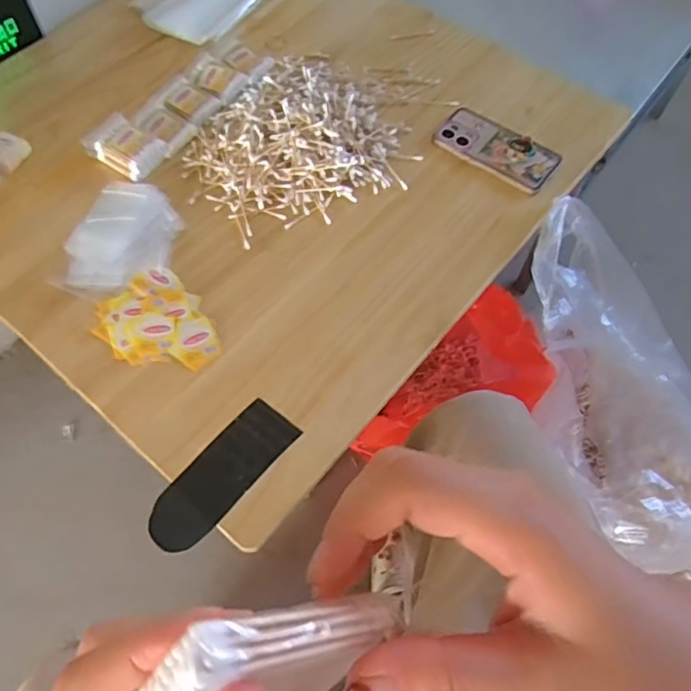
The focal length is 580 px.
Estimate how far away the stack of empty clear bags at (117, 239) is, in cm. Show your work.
Edges: (152, 185), (73, 293)
Real size across the line of sight ≈ 16.3 cm
Apparent size = √((152 - 73)² + (293 - 185)²) = 134 px
Depth = focal length · real size / apparent size = 580 · 16.3 / 134 = 70.6 cm
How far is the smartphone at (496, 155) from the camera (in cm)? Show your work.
Edges: (443, 122), (548, 179)
Real size across the line of sight ≈ 15.8 cm
Apparent size = √((548 - 443)² + (179 - 122)²) = 119 px
Depth = focal length · real size / apparent size = 580 · 15.8 / 119 = 77.0 cm
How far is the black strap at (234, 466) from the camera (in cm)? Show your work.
Edges: (281, 414), (155, 543)
Real size across the line of sight ≈ 18.1 cm
Apparent size = √((281 - 155)² + (543 - 414)²) = 180 px
Depth = focal length · real size / apparent size = 580 · 18.1 / 180 = 58.3 cm
